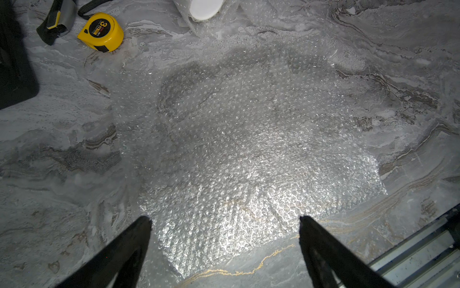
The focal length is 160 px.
If the gripper pushed the yellow tape measure sideways away from itself, which way would the yellow tape measure slide, left or right, from the camera's view?
=> left
To tow the yellow tape measure toward the nearer side edge of the picture, do you pull it right?
=> no
